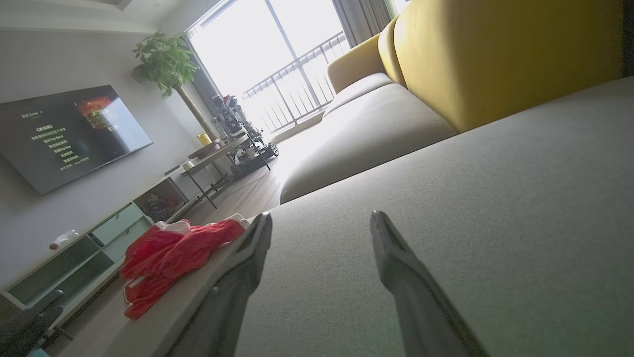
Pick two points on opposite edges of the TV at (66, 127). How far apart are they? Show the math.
Actual size: about 77.2 cm
Edges: (51, 94), (88, 173)
Apparent size = sqrt((88 - 51)^2 + (173 - 94)^2) = 87 px
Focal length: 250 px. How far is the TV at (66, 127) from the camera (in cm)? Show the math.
Distance = focal length * actual size / apparent size = 250 * 77.2 / 87 = 221.8 cm
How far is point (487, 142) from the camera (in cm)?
36.7
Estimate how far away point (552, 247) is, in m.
0.19
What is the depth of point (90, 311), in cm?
171.9
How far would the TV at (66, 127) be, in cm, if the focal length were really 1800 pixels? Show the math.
Distance = focal length * actual size / apparent size = 1800 * 77.2 / 87 = 1597.2 cm
